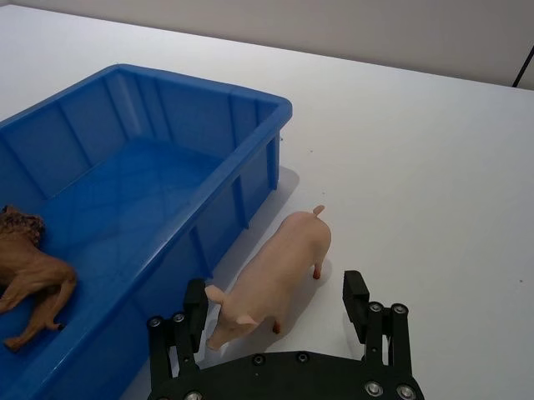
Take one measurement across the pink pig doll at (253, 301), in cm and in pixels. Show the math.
Physical size ≈ 8.9 cm
Edges: (208, 342), (330, 234)
Apparent size = √((330 - 208)² + (342 - 234)²) = 163 px
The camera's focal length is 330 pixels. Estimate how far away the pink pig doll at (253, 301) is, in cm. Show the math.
Distance = focal length · physical size / apparent size = 330 · 8.9 / 163 = 18.0 cm
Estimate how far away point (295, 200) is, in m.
0.272
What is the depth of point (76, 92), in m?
0.263
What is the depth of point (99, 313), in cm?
12.8
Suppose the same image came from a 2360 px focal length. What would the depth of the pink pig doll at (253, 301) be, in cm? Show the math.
Distance = focal length · physical size / apparent size = 2360 · 8.9 / 163 = 128.9 cm
